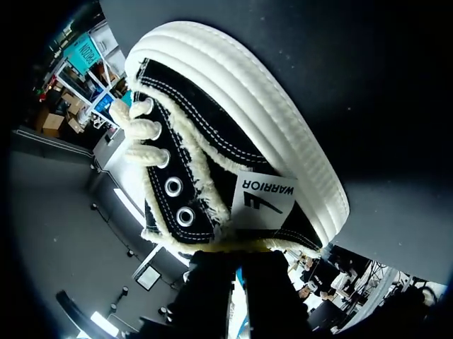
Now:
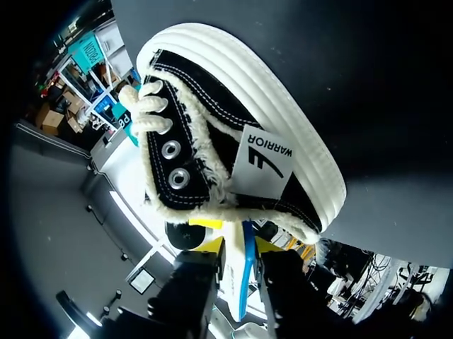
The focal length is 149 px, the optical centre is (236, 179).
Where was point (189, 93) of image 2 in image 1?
[183, 118]
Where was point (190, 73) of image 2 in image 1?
[183, 91]
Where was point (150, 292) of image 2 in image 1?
[157, 288]
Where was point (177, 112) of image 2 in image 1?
[173, 141]
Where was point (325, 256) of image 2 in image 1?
[329, 250]
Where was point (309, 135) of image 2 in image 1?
[318, 163]
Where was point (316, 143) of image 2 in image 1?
[324, 169]
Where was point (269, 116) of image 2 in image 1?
[275, 145]
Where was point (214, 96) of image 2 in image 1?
[212, 122]
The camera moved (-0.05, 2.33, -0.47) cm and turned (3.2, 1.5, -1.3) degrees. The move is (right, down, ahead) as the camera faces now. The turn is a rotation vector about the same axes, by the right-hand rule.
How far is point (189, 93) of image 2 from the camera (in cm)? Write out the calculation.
Same point in image 1: (183, 118)
Lens distortion: too large to triangulate
Depth ~ 7.8 cm
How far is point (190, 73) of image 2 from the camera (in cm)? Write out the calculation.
Same point in image 1: (183, 91)
Lens distortion: too large to triangulate
Depth ~ 7.4 cm
